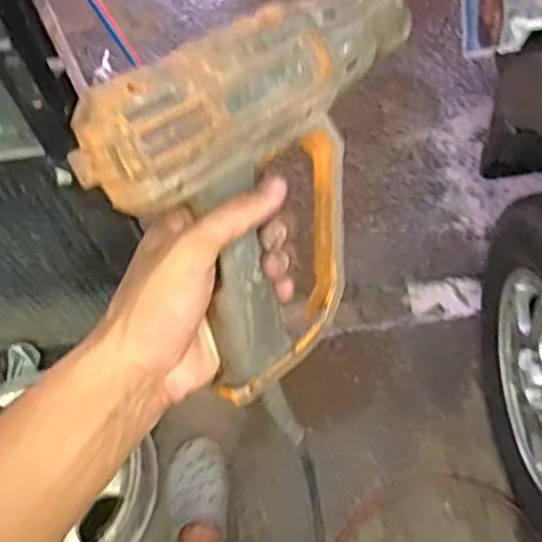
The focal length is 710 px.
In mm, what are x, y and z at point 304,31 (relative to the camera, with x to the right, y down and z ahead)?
(19, -136, 395)

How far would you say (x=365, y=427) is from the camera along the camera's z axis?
152.7cm

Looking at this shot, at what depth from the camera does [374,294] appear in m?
1.664

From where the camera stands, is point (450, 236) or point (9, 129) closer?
point (9, 129)

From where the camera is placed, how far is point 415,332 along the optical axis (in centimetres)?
156.9

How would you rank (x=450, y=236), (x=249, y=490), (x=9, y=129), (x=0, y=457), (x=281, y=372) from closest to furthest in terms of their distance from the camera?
(x=0, y=457) → (x=281, y=372) → (x=9, y=129) → (x=249, y=490) → (x=450, y=236)

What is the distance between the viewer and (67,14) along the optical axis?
1892 mm

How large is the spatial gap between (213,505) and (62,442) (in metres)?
1.096

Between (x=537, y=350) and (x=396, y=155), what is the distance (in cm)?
74.0

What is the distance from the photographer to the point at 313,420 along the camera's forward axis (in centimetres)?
156.6

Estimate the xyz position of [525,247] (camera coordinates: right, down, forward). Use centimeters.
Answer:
(41.6, -4.0, 116.6)

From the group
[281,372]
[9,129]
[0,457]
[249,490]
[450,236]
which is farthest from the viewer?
[450,236]

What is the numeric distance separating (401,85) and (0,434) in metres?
1.643

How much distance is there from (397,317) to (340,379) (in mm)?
192

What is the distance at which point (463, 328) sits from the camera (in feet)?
5.092

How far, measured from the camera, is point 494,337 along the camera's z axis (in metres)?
1.452

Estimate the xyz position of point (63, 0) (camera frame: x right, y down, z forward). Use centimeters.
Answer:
(-56.3, -73.2, 187.5)

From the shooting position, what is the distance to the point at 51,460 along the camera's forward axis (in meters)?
0.368

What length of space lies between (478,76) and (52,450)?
169.5cm

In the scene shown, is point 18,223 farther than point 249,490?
No

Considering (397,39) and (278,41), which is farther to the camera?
(397,39)

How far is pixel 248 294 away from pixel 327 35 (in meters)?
0.156

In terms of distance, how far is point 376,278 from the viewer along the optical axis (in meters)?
1.686
